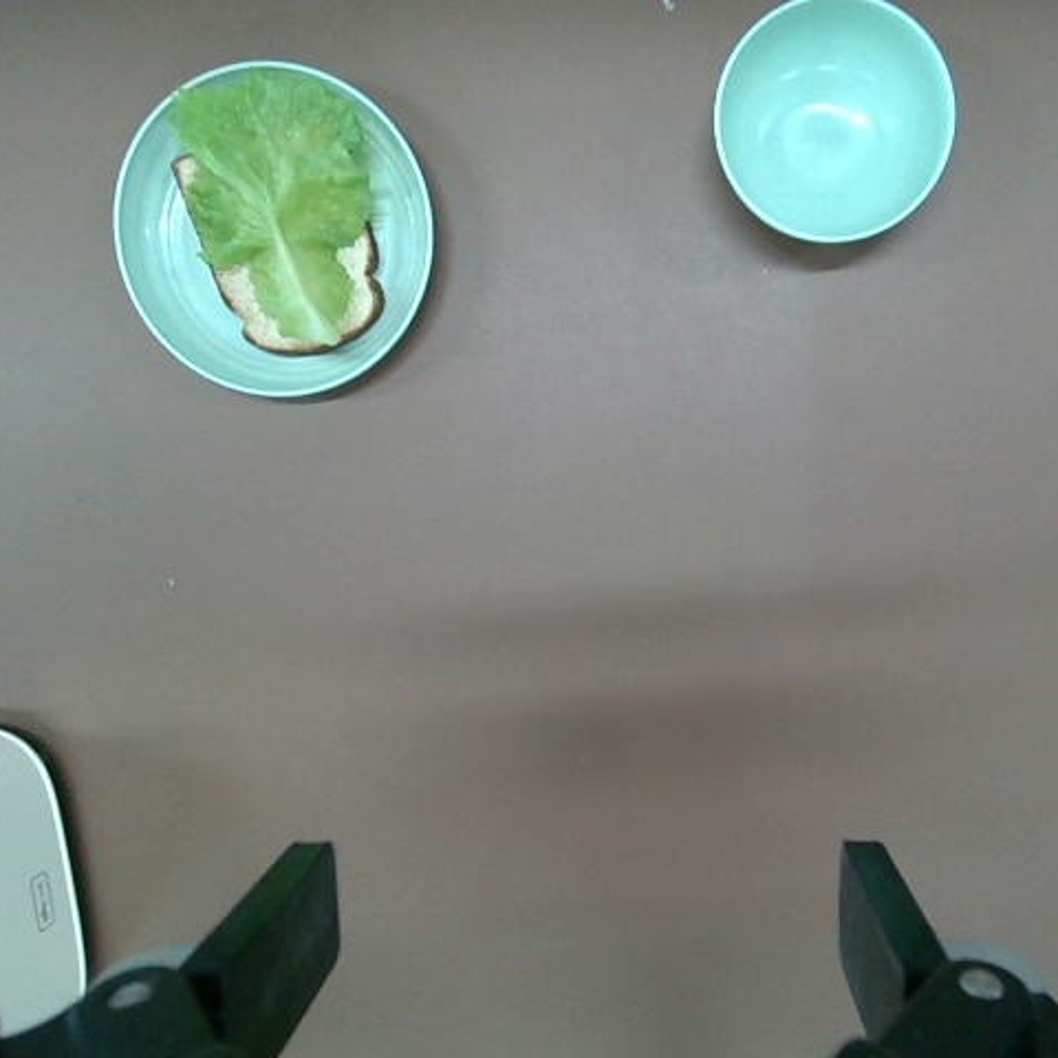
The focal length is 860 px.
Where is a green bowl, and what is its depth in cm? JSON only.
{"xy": [836, 98], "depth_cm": 51.1}
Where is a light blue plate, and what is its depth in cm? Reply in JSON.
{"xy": [175, 292], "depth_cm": 54.8}
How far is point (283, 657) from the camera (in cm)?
58.7
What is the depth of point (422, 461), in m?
0.566
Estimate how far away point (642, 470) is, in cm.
55.9
